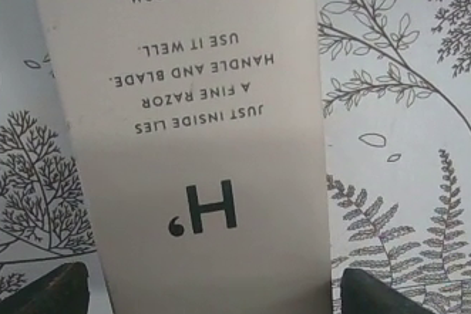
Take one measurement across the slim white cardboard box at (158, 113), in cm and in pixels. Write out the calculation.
True size ≈ 5.4 cm
Edge pixels: (66, 119), (321, 105)
Apparent size = √((321 − 66)² + (119 − 105)²) = 255 px
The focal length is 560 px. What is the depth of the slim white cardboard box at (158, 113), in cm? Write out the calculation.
Depth = focal length × true size / apparent size = 560 × 5.4 / 255 = 11.9 cm
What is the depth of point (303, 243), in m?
0.135
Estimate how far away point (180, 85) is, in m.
0.116
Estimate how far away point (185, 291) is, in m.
0.136
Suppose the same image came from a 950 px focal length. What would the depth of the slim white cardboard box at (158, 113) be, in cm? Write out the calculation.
Depth = focal length × true size / apparent size = 950 × 5.4 / 255 = 20.1 cm
